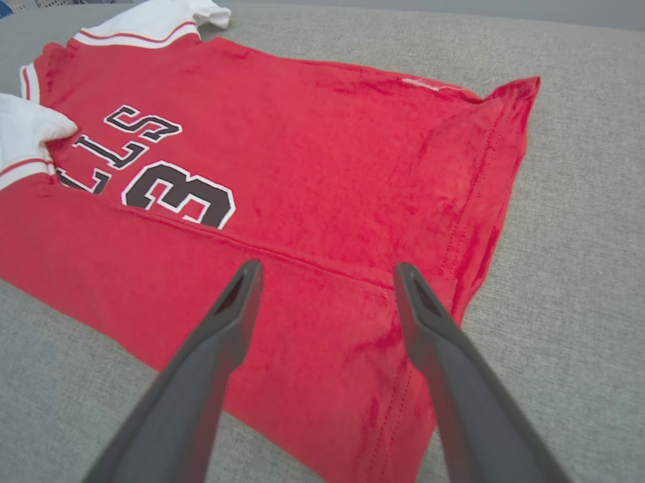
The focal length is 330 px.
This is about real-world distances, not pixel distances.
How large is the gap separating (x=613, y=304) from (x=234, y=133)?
0.792ft

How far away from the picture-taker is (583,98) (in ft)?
0.711

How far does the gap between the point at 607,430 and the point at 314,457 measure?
4.95 inches

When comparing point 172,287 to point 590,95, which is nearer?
point 172,287

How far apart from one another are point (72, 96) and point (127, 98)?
0.063 m

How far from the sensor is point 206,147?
0.231 m

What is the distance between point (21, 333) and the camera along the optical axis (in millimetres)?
197

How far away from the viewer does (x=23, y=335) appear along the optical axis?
0.645 feet

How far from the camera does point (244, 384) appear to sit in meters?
0.159

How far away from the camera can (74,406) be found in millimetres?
176

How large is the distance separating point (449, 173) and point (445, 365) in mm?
146

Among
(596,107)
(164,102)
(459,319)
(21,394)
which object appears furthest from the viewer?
(164,102)

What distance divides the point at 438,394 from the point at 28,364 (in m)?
0.238

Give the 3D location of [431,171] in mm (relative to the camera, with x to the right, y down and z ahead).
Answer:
(64, -41, 195)

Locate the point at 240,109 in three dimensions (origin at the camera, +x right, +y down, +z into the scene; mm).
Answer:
(-62, -100, 245)

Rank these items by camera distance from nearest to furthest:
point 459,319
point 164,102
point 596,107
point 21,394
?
point 459,319, point 21,394, point 596,107, point 164,102

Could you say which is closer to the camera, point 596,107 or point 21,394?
point 21,394

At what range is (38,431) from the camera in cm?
17.5

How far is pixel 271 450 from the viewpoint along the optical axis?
0.153 m

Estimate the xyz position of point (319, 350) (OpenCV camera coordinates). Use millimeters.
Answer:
(-2, 54, 162)

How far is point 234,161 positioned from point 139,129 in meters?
0.094

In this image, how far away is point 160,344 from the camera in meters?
0.174

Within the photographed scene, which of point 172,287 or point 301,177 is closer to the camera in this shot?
point 172,287
